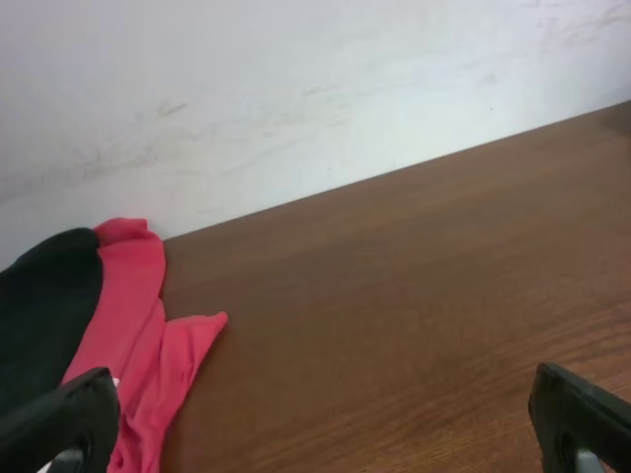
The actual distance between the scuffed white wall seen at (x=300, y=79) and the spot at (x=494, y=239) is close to 321 millimeters.
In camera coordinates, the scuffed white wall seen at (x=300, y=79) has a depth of 563 millimeters.
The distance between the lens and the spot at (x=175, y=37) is 511 millimeters.
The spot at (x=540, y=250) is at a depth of 399 millimeters.
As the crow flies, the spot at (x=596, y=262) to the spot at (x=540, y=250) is 47 millimeters.
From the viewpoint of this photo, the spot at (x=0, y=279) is 524 millimeters away.
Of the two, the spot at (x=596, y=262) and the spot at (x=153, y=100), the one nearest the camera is the spot at (x=596, y=262).
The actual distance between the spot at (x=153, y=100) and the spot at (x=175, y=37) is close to 81 millimeters.
